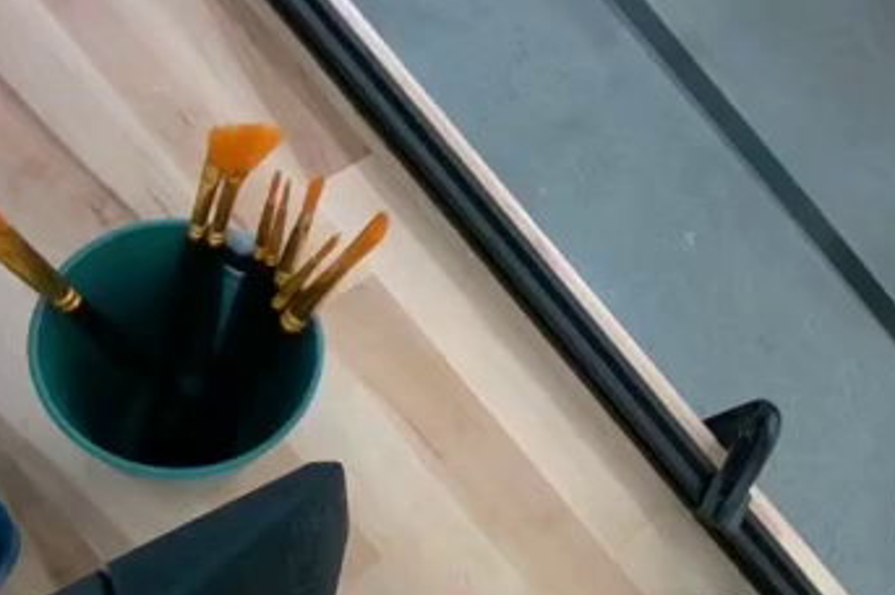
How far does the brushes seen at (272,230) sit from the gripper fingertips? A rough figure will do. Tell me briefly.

From the end effector fingertips to the brushes seen at (272,230) it is 21 cm.

